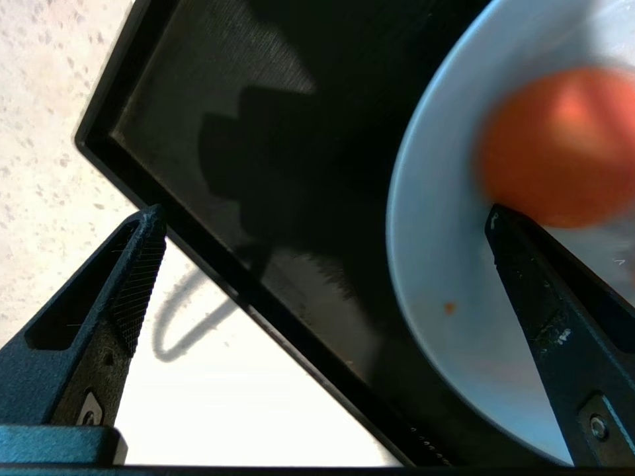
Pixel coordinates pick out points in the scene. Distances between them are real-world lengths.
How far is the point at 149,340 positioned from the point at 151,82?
0.480 feet

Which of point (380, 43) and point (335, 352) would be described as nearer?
point (380, 43)

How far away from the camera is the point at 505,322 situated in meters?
0.13

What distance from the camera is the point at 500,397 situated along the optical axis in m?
0.12

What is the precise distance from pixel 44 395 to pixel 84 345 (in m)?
0.01

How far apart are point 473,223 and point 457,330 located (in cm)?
3.0

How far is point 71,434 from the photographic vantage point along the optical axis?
0.190 ft

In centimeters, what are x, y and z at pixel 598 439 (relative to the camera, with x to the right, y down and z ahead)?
(5.1, 3.7, 7.9)

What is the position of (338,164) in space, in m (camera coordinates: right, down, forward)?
(0.007, -0.025, 0.146)

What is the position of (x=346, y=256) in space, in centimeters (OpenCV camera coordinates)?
(1.0, 0.7, 16.0)

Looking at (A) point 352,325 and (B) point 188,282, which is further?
(B) point 188,282

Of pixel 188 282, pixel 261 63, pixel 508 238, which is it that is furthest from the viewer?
pixel 188 282

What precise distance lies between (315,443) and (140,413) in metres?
0.12

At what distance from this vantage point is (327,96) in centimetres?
13.7

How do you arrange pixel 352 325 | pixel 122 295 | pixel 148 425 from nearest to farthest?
1. pixel 122 295
2. pixel 352 325
3. pixel 148 425

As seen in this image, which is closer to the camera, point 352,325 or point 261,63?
point 261,63

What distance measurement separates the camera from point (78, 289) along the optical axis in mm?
87

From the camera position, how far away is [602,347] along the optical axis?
3.07 inches

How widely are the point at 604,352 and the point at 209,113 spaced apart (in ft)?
0.44

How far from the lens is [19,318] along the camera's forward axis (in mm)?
272

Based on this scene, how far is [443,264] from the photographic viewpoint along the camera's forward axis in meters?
0.12

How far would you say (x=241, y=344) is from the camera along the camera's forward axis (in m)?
0.21

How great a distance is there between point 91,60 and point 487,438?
0.731 feet
